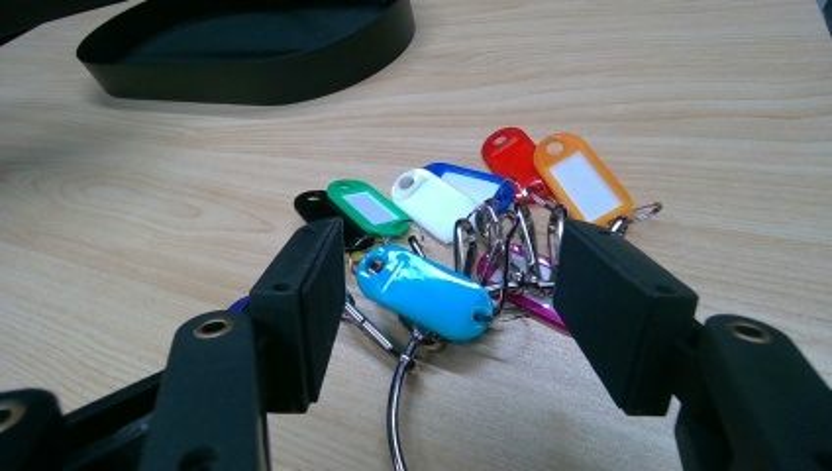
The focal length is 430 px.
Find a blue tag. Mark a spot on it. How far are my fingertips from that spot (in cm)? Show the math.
Where the fingertips would meet: pixel (449, 260), depth ≈ 11.2 cm
Blue tag: pixel (434, 297), depth ≈ 13.8 cm
Forward = object depth − fingertip depth = 13.8 − 11.2 = 2.6 cm
Right of the fingertips ≈ -0.3 cm
Down from the fingertips ≈ 1.4 cm
Distance = √(forward² + right² + down²) = √(2.6² + (-0.3)² + 1.4²) = 3.0 cm
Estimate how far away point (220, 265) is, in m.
0.189
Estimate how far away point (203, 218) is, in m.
0.213
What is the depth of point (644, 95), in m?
0.209
